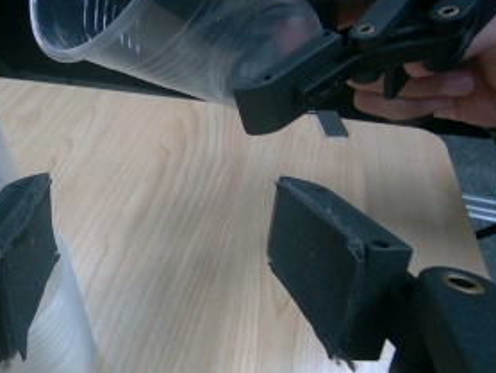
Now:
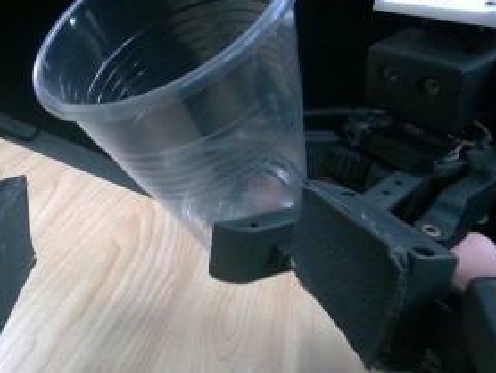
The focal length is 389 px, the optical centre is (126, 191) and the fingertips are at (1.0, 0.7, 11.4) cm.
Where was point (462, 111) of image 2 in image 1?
out of view
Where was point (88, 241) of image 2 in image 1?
[137, 152]
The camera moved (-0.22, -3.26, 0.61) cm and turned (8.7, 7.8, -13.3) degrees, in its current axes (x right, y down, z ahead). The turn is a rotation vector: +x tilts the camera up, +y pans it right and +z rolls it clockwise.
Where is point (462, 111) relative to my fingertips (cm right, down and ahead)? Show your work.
Same point in image 1: out of view, so can't triangulate
Depth by eye ≈ 14.4 cm
Right of the camera ≈ 12.6 cm
Down from the camera ≈ -3.0 cm
Offset = (right, down, depth) − fingertips = (12.6, -3.0, 14.4) − (1.0, 0.7, 11.4) = (11.6, -3.7, 3.0) cm
Is that point where the fingertips would close? no
